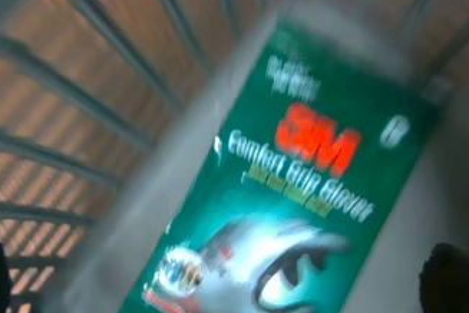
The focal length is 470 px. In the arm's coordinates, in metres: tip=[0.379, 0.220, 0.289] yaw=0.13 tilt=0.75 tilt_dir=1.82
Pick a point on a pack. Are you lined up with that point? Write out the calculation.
Pack: pixel (241, 289)
Where the gripper would land if lowered straight down: (245, 249)
Offset right in the image: about -0.003 m
Offset up in the image: about -0.028 m
Image right, in the arm's axes = (cos(yaw), sin(yaw)) = (cos(0.13), sin(0.13)) = (0.992, 0.130)
Image up, in the arm's axes = (-sin(yaw), cos(yaw)) = (-0.130, 0.992)
Move = offset right * image right + offset up * image up = -0.003 * (0.992, 0.130) + (-0.028) * (-0.130, 0.992) = (0.001, -0.028) m
Goal = tip + move = (0.379, 0.220) + (0.001, -0.028) = (0.380, 0.192) m
Length of the move = sqrt(0.001^2 + (-0.028)^2) = 0.028 m
Lined up (within 0.02 m)? 0.028 >= 0.02, so no
